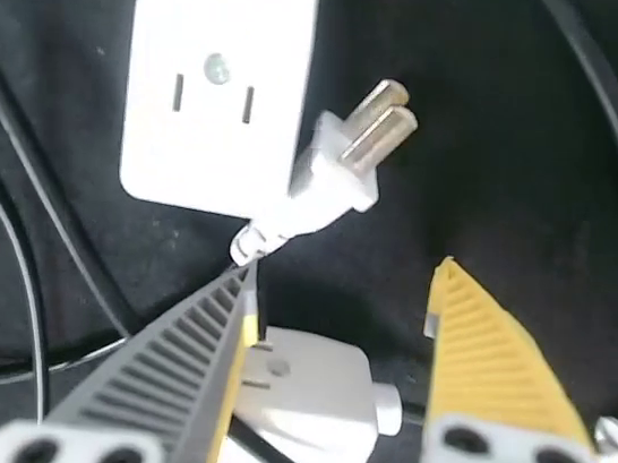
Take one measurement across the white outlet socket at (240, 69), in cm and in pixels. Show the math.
Actual span ≈ 2.9 cm
Opposite edges: (131, 57), (306, 77)
Apparent span = √((306 - 131)² + (77 - 57)²) = 176 px
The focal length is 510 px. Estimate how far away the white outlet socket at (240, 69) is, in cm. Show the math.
Depth = focal length × actual span / apparent span = 510 × 2.9 / 176 = 8.4 cm
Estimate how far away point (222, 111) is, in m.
0.09
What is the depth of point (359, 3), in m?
0.10
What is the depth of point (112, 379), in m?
0.09
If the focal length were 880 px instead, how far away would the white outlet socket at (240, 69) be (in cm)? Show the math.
Depth = focal length × actual span / apparent span = 880 × 2.9 / 176 = 14.5 cm
